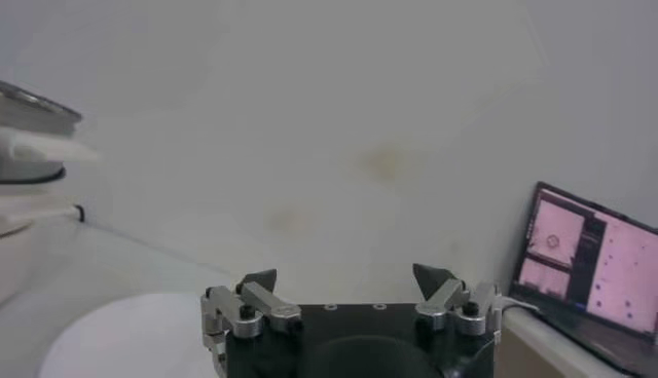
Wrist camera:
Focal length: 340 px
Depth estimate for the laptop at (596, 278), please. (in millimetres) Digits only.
719
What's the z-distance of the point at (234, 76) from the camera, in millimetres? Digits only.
652
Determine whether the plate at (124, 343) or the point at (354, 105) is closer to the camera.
plate at (124, 343)
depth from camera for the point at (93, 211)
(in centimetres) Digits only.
64.9
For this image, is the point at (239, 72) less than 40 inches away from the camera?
Yes.
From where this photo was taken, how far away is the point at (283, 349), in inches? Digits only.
5.3
